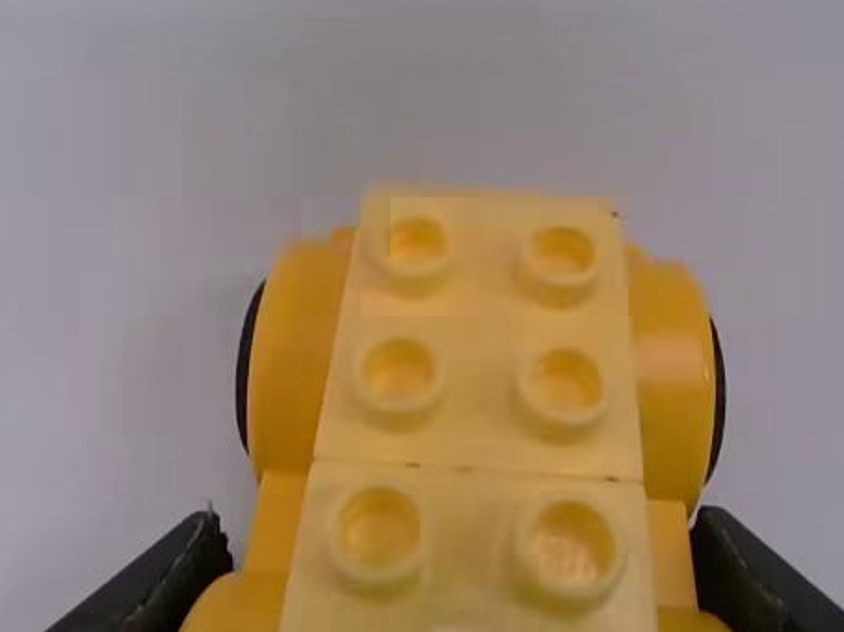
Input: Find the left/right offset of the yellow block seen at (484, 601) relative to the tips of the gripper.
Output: About 3 millimeters to the right, I think.
